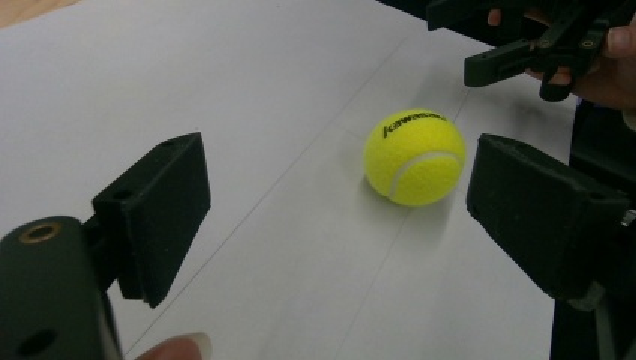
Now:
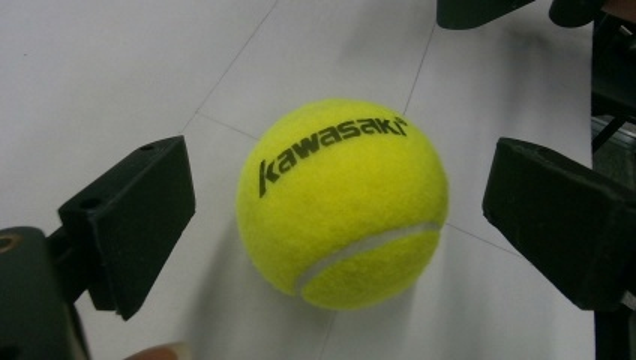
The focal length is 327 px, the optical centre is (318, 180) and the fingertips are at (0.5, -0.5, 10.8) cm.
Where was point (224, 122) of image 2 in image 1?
[344, 128]
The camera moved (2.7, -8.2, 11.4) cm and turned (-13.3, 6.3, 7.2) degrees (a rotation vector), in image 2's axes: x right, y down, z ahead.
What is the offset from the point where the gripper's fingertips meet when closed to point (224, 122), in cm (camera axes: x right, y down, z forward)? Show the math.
Match in image 1: (344, 128)
Lens distortion: small
Corrected for the turn = (344, 128) rotated by (13.3, -6.3, -7.2) degrees = (296, 45)
Parallax in y = 45 - 122 = -77 px
Pixels from centre = 45 - 180 = -135 px
Depth = (focal length · move down - pixels from centre · move ahead) / parallax = (327 · (-8.2) - (-135) · 11.4) / (-77) = (-2681.4 - (-1539)) / (-77) = -1142.4 / (-77) = 14.8 cm
Right of the camera = (x - centre x) · depth / focal length = (224 - 318) · 14.8 / 327 = -4.3 cm
Down from the camera = (y - centre y) · depth / focal length = (122 - 180) · 14.8 / 327 = -2.6 cm
Offset = (right, down, depth) - fingertips = (-4.3, -2.6, 14.8) - (0.5, -0.5, 10.8) = (-4.8, -2.1, 4.0) cm
Between the fingers? no
